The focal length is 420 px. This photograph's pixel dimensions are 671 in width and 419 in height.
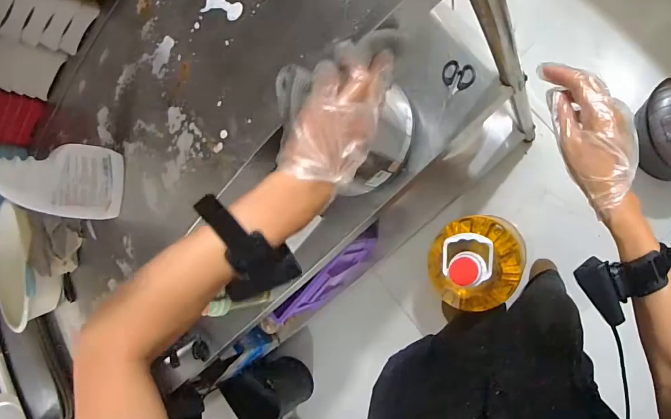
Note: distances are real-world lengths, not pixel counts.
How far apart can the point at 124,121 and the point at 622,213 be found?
0.628m

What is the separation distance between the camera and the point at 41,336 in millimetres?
679

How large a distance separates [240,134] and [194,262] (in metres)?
0.179

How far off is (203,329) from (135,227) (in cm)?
57.6

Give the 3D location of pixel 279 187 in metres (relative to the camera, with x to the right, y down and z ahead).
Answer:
(-0.046, -0.018, 0.343)

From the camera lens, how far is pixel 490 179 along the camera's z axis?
1211 mm

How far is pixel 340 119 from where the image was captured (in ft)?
1.078

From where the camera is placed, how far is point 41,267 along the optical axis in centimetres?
55.6

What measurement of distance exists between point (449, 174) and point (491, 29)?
691 millimetres

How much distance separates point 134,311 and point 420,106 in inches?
26.22

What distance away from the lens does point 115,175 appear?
0.527 m

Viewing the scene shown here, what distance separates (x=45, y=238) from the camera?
0.576 m

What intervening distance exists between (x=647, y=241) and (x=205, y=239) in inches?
14.73

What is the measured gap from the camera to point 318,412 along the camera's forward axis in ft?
4.840

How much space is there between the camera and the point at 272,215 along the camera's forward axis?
1.090ft

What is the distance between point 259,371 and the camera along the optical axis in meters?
1.454

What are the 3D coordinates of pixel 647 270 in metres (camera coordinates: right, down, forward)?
(0.277, 0.061, 0.294)

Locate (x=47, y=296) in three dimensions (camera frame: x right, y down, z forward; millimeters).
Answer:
(-512, 162, 598)
